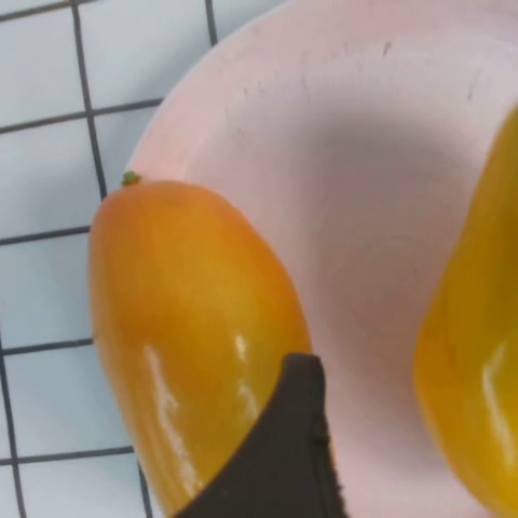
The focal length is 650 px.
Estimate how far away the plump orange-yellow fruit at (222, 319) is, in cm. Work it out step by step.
True span: about 5.7 cm
Opposite edges: (103, 367), (294, 292)
Span in the image = sqrt((294 - 103)^2 + (367 - 292)^2) = 205 px
Distance from the camera = focal length * true span / span in the image = 650 * 5.7 / 205 = 18.1 cm
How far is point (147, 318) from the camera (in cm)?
16.8
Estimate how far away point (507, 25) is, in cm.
20.1
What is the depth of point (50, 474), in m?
0.24
